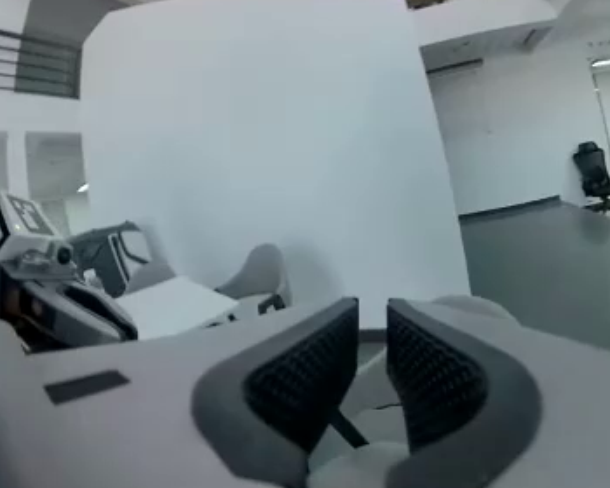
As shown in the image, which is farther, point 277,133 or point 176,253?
point 176,253

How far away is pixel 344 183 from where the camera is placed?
4.755 feet

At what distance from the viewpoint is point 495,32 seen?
164.1 cm

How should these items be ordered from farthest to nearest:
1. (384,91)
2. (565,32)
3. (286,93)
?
(565,32)
(286,93)
(384,91)

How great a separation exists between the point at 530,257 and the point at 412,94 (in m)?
1.825

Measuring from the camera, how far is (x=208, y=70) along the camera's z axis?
1.674 metres

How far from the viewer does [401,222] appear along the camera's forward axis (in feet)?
4.489

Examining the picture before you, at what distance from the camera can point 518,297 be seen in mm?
1449

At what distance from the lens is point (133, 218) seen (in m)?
2.486

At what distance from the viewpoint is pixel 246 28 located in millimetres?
1449

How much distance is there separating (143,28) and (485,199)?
187.39 inches

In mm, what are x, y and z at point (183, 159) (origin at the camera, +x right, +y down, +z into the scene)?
(-966, -609, 1973)

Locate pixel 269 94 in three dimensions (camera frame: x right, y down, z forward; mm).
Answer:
(-262, -913, 1501)

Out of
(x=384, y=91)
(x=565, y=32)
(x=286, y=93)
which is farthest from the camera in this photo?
(x=565, y=32)

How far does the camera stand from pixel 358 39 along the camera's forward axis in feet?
3.783

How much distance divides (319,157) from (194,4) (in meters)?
1.786

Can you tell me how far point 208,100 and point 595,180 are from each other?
476.1 cm

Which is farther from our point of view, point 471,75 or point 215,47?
point 471,75

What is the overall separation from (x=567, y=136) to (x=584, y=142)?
313 millimetres

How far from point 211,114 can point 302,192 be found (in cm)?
91.4

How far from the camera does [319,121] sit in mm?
1402

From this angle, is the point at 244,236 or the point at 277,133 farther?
the point at 244,236

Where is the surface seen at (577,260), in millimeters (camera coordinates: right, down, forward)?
(2087, 283, 1429)
